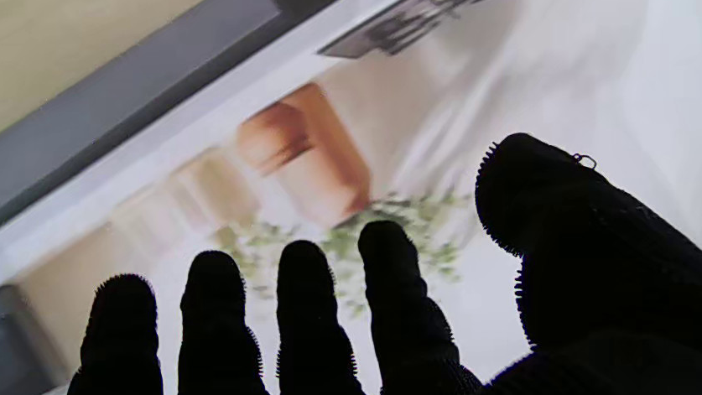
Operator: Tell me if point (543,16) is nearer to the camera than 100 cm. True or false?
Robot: true
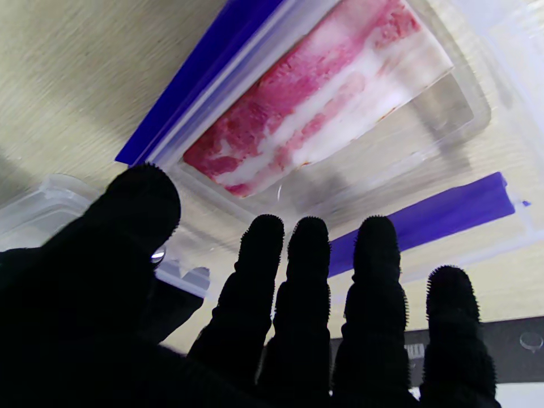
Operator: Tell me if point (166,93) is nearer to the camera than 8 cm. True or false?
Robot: false
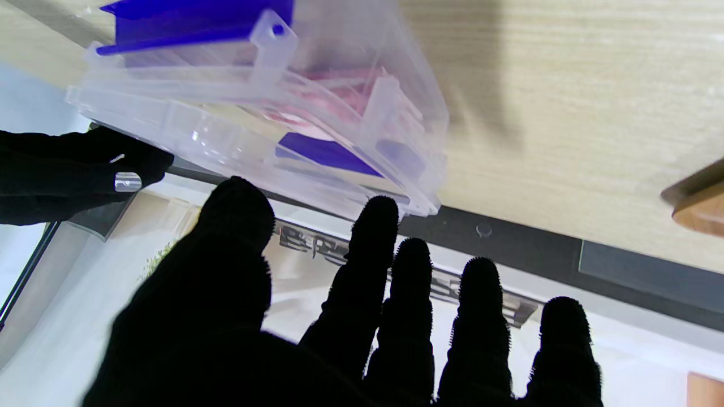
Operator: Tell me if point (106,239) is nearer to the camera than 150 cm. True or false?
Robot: true
